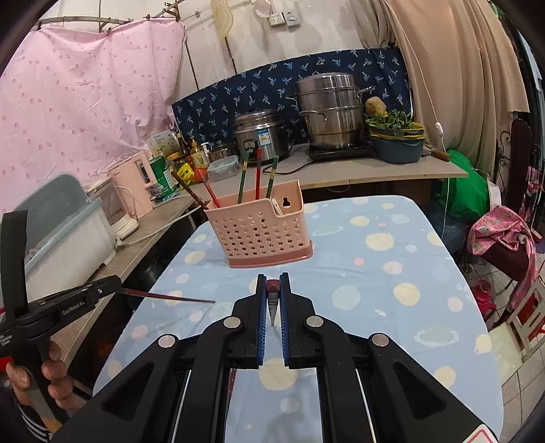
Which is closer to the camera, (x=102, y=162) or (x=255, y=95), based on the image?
(x=102, y=162)

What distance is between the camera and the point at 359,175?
2.118 ft

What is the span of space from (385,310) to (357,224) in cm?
24.7

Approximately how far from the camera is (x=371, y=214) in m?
0.493

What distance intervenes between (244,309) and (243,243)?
0.338 metres

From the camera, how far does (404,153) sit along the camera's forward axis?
2.069 ft

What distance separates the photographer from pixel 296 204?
1.391 feet

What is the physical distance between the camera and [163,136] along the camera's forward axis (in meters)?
1.099

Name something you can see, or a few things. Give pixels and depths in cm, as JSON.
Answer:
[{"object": "pink perforated utensil holder", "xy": [259, 232], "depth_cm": 39.7}]

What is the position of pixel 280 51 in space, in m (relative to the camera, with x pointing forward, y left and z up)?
(0.931, -0.036, 1.061)

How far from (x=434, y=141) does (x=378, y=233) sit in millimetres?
874

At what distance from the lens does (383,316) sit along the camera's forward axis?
263 mm

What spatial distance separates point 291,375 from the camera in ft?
0.759

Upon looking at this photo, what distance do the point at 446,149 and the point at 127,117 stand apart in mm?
1635

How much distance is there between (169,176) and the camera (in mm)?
888

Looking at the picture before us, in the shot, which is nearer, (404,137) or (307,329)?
(307,329)

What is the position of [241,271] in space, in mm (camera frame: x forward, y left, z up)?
(440, 69, -90)

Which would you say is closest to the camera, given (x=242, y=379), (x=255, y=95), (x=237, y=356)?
(x=237, y=356)
